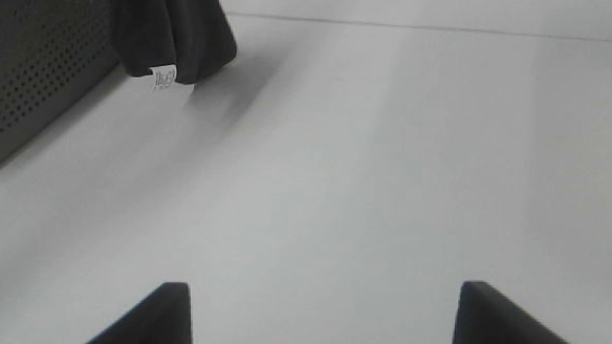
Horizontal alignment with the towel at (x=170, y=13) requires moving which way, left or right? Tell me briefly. Compared with the jaws, the towel at (x=170, y=13) is off to the left.
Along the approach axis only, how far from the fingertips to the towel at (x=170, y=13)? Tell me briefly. To be level with the towel at (x=170, y=13), the gripper must still advance 42.5 cm.
